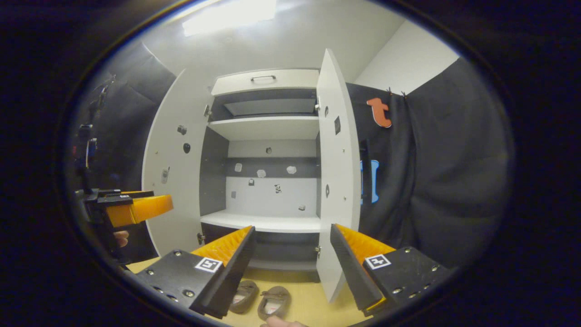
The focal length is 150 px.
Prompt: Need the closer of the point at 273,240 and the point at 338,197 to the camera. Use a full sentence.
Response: Between the point at 273,240 and the point at 338,197, the one that comes first in depth is the point at 338,197.

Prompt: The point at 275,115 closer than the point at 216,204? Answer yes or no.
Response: No

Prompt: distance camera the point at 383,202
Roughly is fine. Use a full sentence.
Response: In this image, the depth of the point at 383,202 is roughly 803 mm.

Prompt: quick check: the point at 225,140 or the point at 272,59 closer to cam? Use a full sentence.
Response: Of the two, the point at 225,140 and the point at 272,59, the one nearest the camera is the point at 225,140.

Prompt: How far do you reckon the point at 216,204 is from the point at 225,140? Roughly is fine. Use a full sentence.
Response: The point at 225,140 lies at a distance from the point at 216,204 of about 394 mm.

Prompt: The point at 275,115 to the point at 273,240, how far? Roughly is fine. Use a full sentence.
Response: The straight-line distance between the point at 275,115 and the point at 273,240 is 811 mm.

